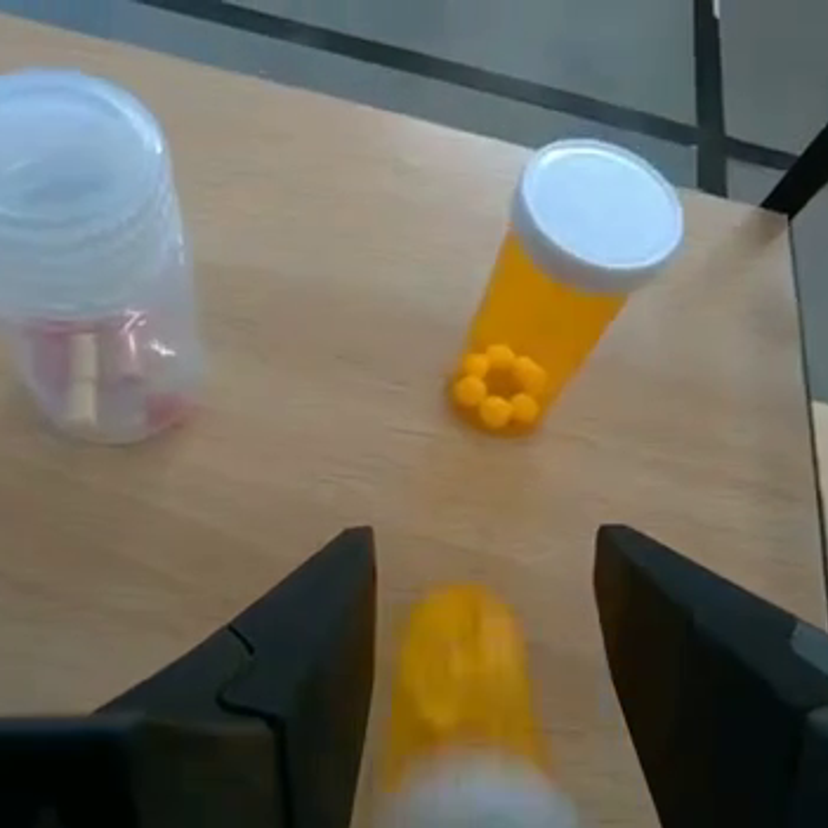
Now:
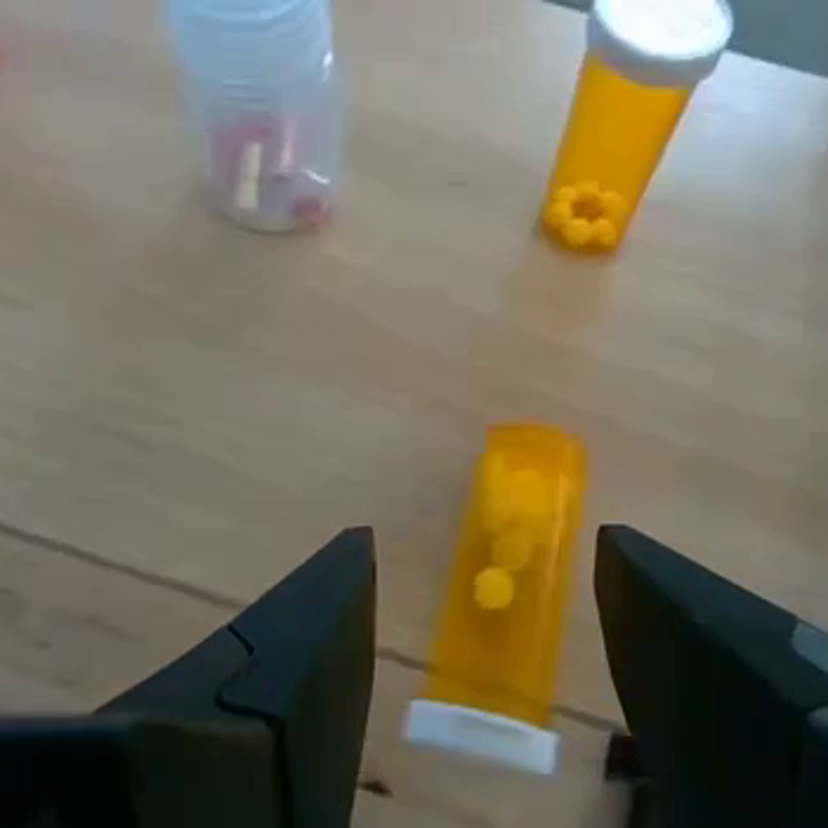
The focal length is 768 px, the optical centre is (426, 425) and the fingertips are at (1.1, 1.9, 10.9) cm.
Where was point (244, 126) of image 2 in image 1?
[72, 328]
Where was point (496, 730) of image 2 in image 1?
out of view
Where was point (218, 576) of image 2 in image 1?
out of view
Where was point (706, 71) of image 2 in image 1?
[648, 278]
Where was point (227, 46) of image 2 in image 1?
[42, 267]
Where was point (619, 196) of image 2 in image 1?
[538, 368]
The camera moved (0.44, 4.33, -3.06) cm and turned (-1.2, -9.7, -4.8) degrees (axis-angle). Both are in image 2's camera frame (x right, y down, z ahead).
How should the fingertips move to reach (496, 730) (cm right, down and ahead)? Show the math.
In image 1: out of view, so can't triangulate
Estimated depth ≈ 12.6 cm
Right of the camera = (x - centre x) * depth / focal length = (496 - 426) * 12.6 / 768 = 1.1 cm
Down from the camera = (y - centre y) * depth / focal length = (730 - 425) * 12.6 / 768 = 5.0 cm
From the fingertips = (right, down, depth) - fingertips = (1.1, 5.0, 12.6) - (1.1, 1.9, 10.9) = (0.0, 3.1, 1.7) cm
Would closing now pinch that exact spot? no
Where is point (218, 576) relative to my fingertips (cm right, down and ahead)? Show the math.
In image 1: out of view, so can't triangulate
Estimated depth ≈ 15.4 cm
Right of the camera = (x - centre x) * depth / focal length = (218 - 426) * 15.4 / 768 = -4.2 cm
Down from the camera = (y - centre y) * depth / focal length = (576 - 425) * 15.4 / 768 = 3.0 cm
From the fingertips = (right, down, depth) - fingertips = (-4.2, 3.0, 15.4) - (1.1, 1.9, 10.9) = (-5.3, 1.1, 4.5) cm
Would closing now pinch that exact spot? no
